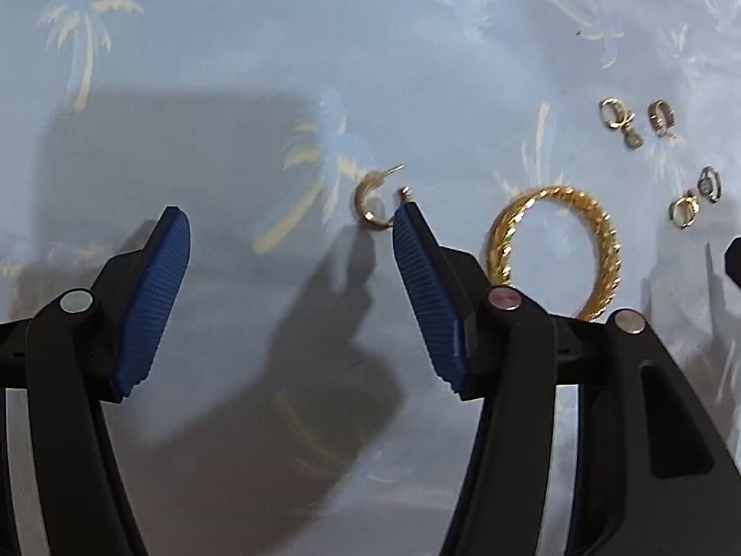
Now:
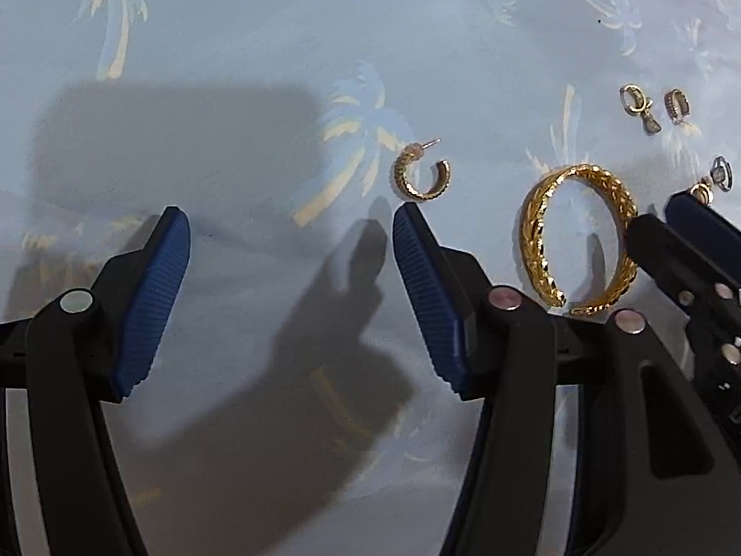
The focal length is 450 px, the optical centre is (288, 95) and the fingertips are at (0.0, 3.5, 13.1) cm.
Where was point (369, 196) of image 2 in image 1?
[329, 224]
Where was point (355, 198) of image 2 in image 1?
[315, 226]
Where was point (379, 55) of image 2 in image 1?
[345, 79]
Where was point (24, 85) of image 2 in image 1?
out of view
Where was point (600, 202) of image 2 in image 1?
[575, 223]
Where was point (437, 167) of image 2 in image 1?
[398, 194]
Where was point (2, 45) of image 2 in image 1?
out of view
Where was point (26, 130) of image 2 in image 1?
[0, 161]
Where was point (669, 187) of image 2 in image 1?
[650, 203]
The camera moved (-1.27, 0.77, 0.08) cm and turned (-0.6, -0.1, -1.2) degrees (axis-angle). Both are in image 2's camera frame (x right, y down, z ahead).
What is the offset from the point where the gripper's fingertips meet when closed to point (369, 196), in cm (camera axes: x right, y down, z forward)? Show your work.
In image 1: (329, 224)
Lens distortion: small
Without the rotation = (329, 224) rotated by (0.6, 0.1, 1.2) degrees = (327, 220)
Parallax in x = 327 - 369 = -42 px
Pixels from centre = 327 - 288 = 39 px
Depth = (focal length * move right - pixels from centre * move ahead) / parallax = (450 * (-1.27) - 39 * 0.08) / (-42) = (-571.5 - 3.12) / (-42) = -574.62 / (-42) = 13.7 cm
Right of the camera = (x - centre x) * depth / focal length = (369 - 288) * 13.7 / 450 = 2.5 cm
Down from the camera = (y - centre y) * depth / focal length = (196 - 95) * 13.7 / 450 = 3.1 cm
From the fingertips = (right, down, depth) - fingertips = (2.5, 3.1, 13.7) - (0.0, 3.5, 13.1) = (2.5, -0.4, 0.6) cm
Is that point where the fingertips would close? maybe
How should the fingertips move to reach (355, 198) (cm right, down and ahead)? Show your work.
In image 1: (315, 226)
Lens distortion: small
Without the rotation = (315, 226) rotated by (0.6, 0.1, 1.2) degrees = (313, 221)
Parallax in x = 313 - 355 = -42 px
Pixels from centre = 313 - 288 = 25 px
Depth = (focal length * move right - pixels from centre * move ahead) / parallax = (450 * (-1.27) - 25 * 0.08) / (-42) = (-571.5 - 2) / (-42) = -573.5 / (-42) = 13.7 cm
Right of the camera = (x - centre x) * depth / focal length = (355 - 288) * 13.7 / 450 = 2.0 cm
Down from the camera = (y - centre y) * depth / focal length = (198 - 95) * 13.7 / 450 = 3.1 cm
From the fingertips = (right, down, depth) - fingertips = (2.0, 3.1, 13.7) - (0.0, 3.5, 13.1) = (2.0, -0.4, 0.6) cm
Is that point where the fingertips would close? maybe
